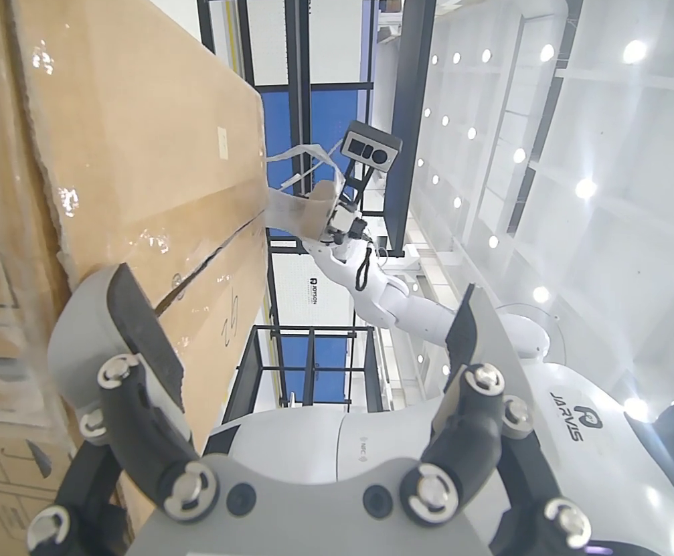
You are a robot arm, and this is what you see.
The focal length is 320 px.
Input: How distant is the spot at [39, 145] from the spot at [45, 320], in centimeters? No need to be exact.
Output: 5 cm.
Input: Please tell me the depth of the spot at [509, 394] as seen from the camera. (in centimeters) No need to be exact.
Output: 8 cm.
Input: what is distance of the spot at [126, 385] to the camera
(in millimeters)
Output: 69 mm.
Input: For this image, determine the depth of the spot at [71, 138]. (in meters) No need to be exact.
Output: 0.08 m.
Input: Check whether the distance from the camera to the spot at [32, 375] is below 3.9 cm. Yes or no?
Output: No.
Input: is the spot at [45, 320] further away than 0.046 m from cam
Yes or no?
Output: Yes.
